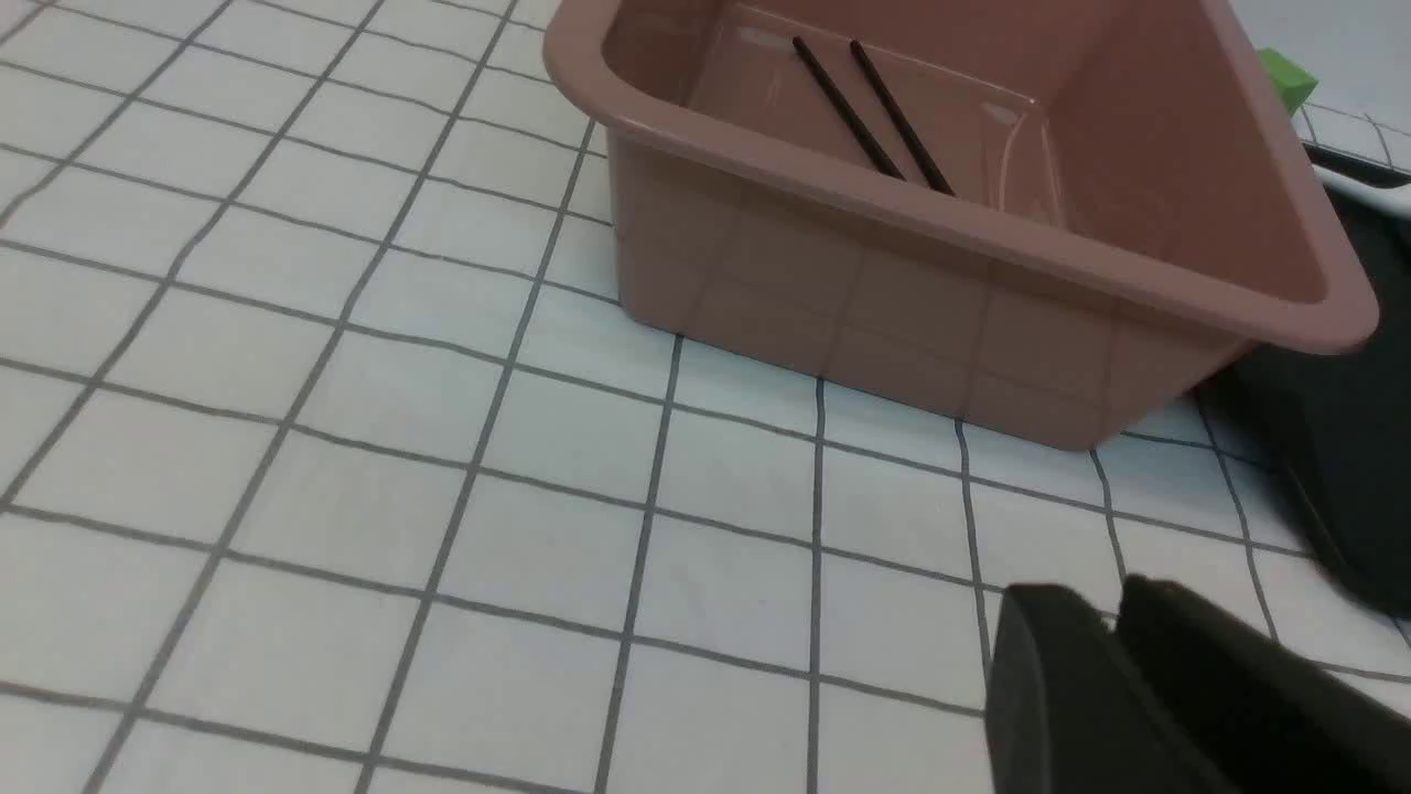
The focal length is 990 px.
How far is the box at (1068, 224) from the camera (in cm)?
28.1
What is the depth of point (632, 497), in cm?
26.9
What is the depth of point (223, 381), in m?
0.26
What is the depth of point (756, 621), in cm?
25.3
